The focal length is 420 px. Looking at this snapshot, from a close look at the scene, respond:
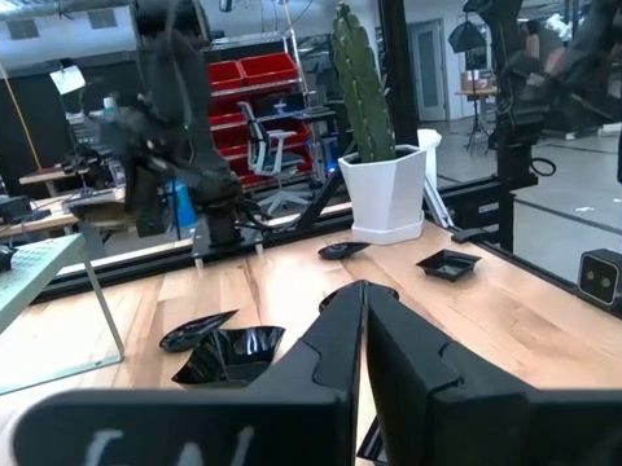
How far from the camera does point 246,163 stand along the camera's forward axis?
3.73 m

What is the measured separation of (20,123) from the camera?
3.38 meters

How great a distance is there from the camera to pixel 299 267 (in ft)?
2.15

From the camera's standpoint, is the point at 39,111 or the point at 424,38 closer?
the point at 39,111

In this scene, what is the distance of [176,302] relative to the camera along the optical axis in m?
0.61

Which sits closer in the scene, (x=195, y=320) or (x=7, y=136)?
(x=195, y=320)

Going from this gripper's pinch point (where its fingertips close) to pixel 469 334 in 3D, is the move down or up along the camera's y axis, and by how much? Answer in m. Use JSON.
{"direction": "down", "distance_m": 0.082}

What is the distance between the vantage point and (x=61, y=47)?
341.4 cm

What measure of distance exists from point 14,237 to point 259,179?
224.0 cm

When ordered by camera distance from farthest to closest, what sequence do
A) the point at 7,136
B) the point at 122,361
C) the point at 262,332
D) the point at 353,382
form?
the point at 7,136 > the point at 122,361 > the point at 262,332 > the point at 353,382

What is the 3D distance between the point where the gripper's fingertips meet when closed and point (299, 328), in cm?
38.9

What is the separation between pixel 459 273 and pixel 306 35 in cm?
378.3

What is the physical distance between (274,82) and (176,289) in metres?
3.41

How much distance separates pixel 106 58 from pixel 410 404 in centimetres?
414.0

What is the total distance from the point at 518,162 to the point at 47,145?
146.53 inches

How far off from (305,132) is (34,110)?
2.17 meters

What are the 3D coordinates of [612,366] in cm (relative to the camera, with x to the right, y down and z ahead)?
(25.2, 11.2, 33.7)

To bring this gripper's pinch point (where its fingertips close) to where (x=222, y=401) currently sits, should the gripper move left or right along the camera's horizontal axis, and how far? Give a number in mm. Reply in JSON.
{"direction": "left", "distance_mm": 21}

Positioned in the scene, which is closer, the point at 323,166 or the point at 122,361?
the point at 122,361

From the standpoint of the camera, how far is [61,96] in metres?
3.45

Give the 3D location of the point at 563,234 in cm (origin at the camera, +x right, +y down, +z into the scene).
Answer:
(163.8, 1.3, 265.4)

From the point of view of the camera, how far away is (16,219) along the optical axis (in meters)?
1.66

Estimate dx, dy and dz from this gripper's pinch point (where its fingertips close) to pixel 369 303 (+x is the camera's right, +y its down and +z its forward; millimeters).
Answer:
(0, -4, -12)

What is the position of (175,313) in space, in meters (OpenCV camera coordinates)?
(-0.184, 0.110, 0.576)

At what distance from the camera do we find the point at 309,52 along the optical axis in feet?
12.56

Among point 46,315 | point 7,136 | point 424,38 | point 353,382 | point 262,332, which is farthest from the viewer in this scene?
point 424,38

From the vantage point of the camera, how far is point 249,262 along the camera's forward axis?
71.7cm
